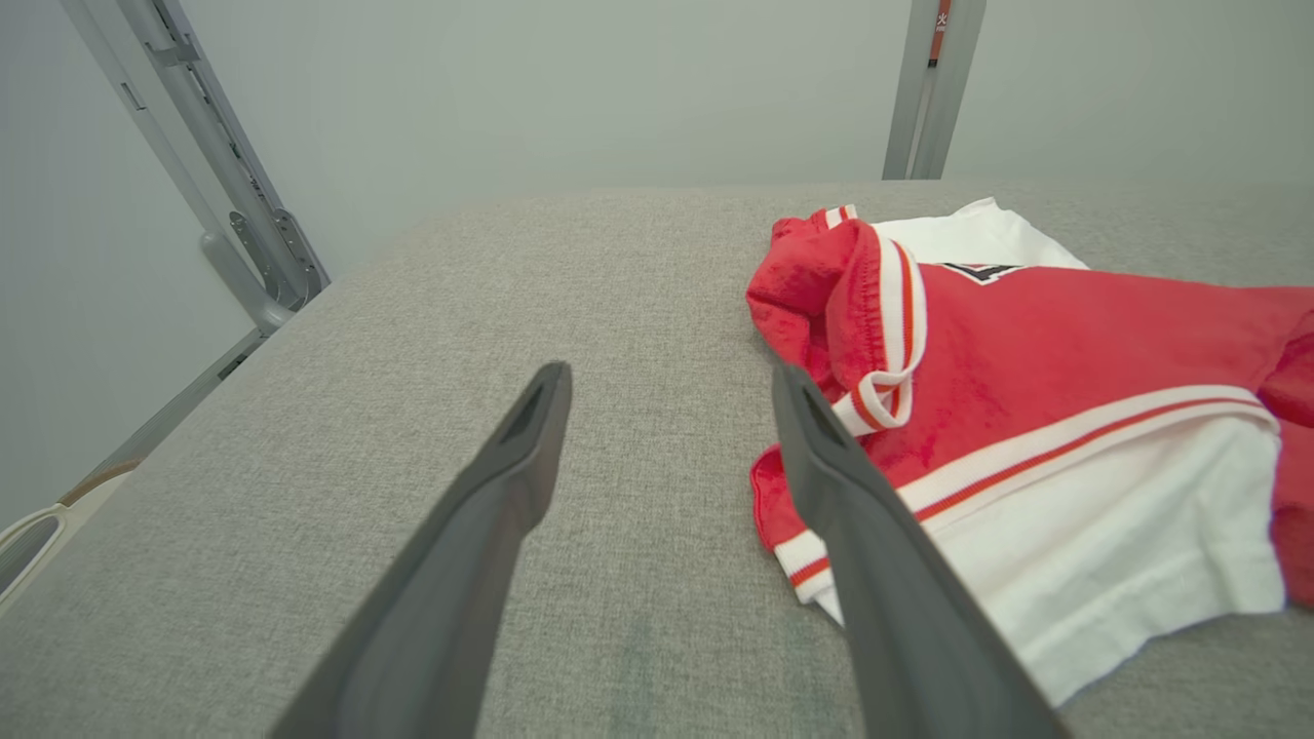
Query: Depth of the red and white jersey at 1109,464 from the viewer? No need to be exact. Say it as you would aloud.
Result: one hundred fifty-five millimetres
